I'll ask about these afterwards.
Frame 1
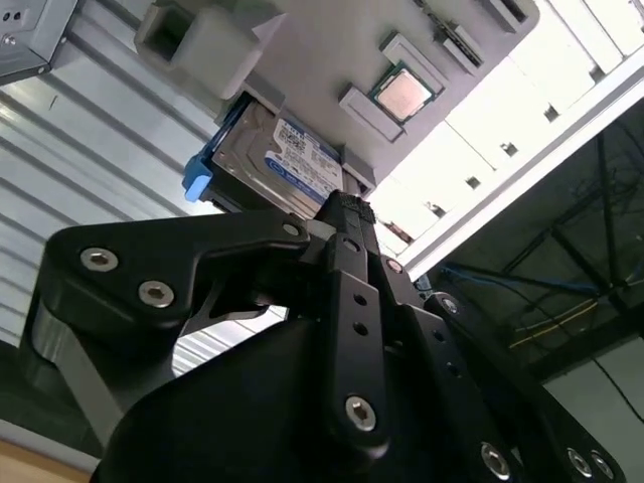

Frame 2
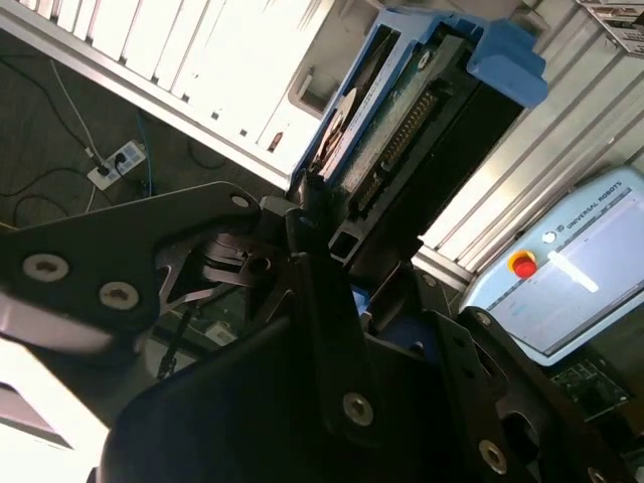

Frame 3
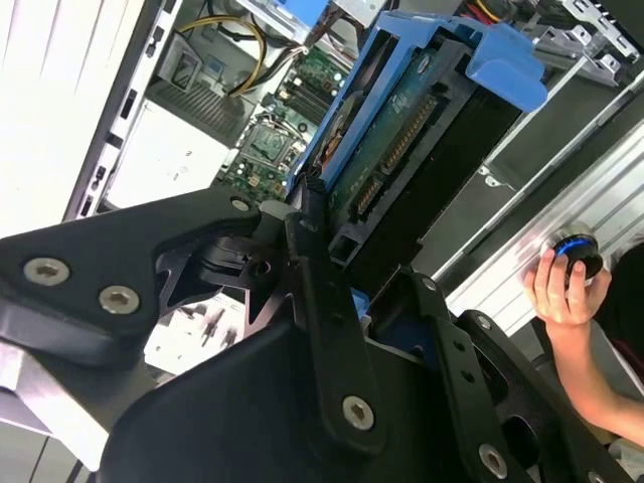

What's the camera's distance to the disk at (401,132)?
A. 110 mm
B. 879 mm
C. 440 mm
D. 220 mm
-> A.
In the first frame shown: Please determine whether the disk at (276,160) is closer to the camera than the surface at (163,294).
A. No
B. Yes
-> A.
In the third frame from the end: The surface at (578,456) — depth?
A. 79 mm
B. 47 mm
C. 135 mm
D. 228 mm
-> A.
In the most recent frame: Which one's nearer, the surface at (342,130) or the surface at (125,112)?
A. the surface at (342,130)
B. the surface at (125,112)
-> A.
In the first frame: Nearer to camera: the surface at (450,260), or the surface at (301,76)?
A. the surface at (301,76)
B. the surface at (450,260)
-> A.
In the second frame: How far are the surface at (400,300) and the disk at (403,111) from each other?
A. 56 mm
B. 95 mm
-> A.
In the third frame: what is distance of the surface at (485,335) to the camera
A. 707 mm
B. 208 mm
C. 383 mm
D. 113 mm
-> D.
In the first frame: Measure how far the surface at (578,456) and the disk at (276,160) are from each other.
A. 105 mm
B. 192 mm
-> B.
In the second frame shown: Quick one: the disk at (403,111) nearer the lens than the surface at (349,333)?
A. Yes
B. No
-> B.
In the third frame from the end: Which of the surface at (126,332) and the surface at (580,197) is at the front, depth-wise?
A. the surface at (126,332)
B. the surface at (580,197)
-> A.
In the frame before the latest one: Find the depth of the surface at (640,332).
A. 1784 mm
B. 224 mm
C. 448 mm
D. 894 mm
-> A.
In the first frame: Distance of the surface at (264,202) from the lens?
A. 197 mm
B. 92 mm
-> A.
